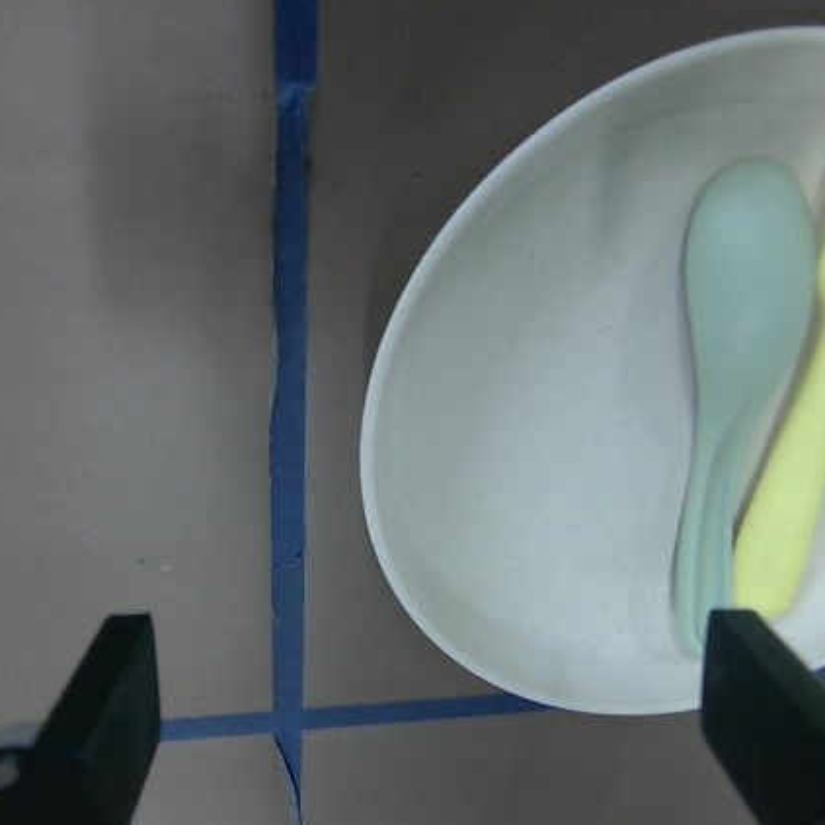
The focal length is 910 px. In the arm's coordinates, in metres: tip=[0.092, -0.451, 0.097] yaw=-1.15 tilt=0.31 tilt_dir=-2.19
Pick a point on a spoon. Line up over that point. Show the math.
Spoon: pixel (746, 289)
Going straight down, the gripper lands at: (367, 434)
Offset right in the picture: about 0.103 m
Offset up in the picture: about 0.025 m
Picture right, in the arm's axes = (cos(yaw), sin(yaw)) = (cos(-1.15), sin(-1.15)) = (0.408, -0.913)
Picture up, in the arm's axes = (-sin(yaw), cos(yaw)) = (0.913, 0.408)
Move = offset right * picture right + offset up * picture up = 0.103 * (0.408, -0.913) + 0.025 * (0.913, 0.408) = (0.065, -0.084) m
Goal = tip + move = (0.092, -0.451) + (0.065, -0.084) = (0.157, -0.535) m
Distance to move = sqrt(0.065^2 + (-0.084)^2) = 0.106 m
Lined up before the move (within 0.02 m)? 0.106 >= 0.02, so no
